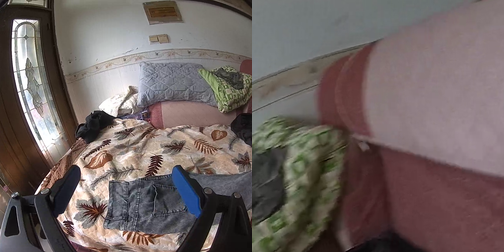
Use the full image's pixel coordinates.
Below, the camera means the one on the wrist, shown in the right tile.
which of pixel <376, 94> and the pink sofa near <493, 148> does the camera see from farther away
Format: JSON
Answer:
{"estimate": "pixel <376, 94>"}
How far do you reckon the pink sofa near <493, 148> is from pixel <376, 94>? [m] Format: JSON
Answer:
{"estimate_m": 0.275}
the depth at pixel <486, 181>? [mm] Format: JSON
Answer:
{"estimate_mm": 388}
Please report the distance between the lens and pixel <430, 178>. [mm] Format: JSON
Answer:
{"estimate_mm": 519}
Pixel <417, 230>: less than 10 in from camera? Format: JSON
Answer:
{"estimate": false}
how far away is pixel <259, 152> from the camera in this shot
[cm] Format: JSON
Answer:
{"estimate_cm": 64.1}
